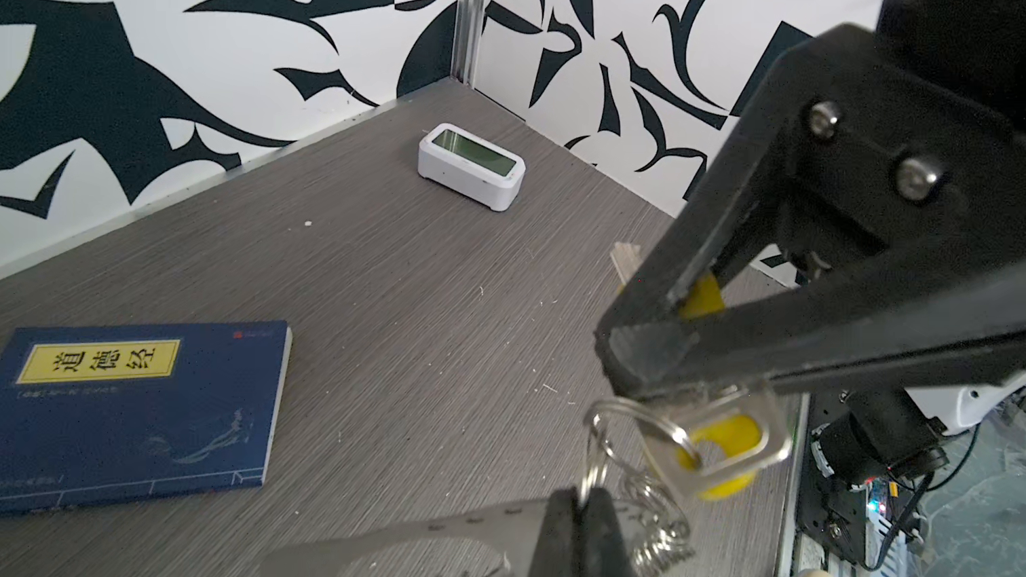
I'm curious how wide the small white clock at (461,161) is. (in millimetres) 79 millimetres wide.
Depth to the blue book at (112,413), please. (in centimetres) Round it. Depth: 34 centimetres.
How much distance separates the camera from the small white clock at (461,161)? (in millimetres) Around 606 millimetres.
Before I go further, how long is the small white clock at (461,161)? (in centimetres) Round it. Around 14 centimetres long.
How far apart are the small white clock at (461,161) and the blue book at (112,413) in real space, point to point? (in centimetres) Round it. ~40 centimetres
